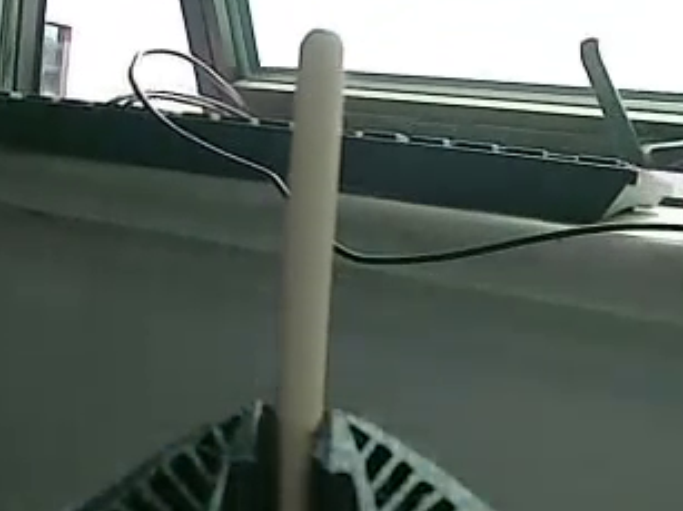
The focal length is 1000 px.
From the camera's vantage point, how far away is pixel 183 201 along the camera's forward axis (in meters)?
0.431

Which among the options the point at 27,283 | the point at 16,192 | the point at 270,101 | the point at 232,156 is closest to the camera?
the point at 232,156

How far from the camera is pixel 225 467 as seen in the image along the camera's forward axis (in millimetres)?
116

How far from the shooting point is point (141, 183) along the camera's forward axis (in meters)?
0.442

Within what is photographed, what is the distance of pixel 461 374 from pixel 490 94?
39.3 cm

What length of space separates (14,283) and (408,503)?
47.3 centimetres

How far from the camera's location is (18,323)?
546 mm

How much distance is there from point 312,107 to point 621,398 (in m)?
0.276

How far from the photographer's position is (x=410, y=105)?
2.550ft

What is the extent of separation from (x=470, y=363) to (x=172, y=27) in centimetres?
57.3

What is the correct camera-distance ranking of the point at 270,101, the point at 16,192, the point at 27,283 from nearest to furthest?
1. the point at 16,192
2. the point at 27,283
3. the point at 270,101

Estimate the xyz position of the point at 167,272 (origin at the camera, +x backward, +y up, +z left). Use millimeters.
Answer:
(-484, -8, 84)

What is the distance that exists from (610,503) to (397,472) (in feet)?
0.946

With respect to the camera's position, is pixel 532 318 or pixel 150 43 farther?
pixel 150 43

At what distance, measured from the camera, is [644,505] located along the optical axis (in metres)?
0.372

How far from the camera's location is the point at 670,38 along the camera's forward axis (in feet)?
2.301

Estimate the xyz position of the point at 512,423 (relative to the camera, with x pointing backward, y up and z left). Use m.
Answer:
(-0.397, -0.067, -0.068)

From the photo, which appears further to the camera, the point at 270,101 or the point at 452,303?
the point at 270,101

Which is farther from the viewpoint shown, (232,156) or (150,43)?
(150,43)

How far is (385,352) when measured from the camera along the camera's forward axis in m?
0.425

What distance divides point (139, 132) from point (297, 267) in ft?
1.027

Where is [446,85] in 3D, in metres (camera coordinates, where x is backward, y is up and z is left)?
(-0.783, 0.134, -0.082)

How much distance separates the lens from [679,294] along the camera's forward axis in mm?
330
